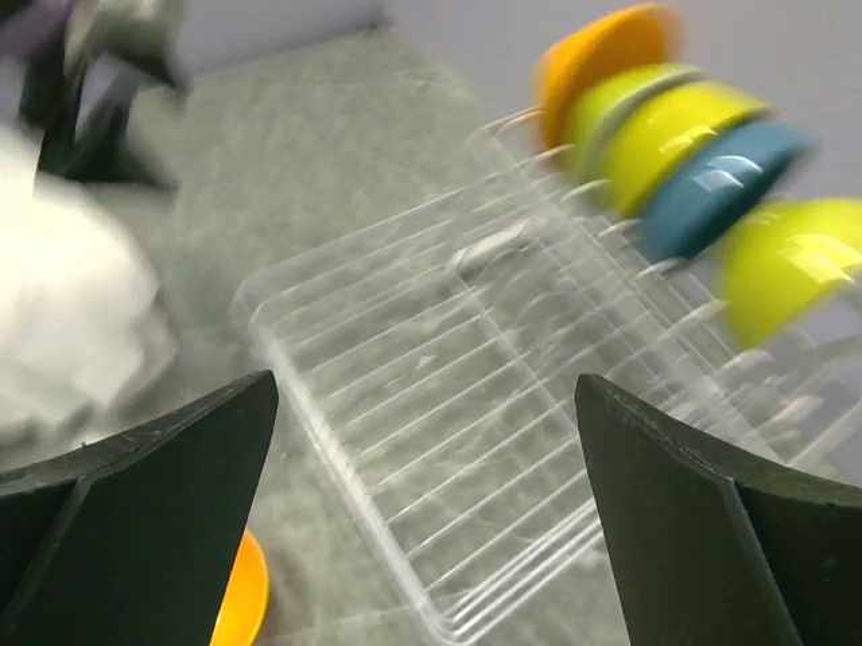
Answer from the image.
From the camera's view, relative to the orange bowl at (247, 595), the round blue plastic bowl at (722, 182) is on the right.
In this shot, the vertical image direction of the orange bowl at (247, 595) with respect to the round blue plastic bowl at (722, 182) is down.
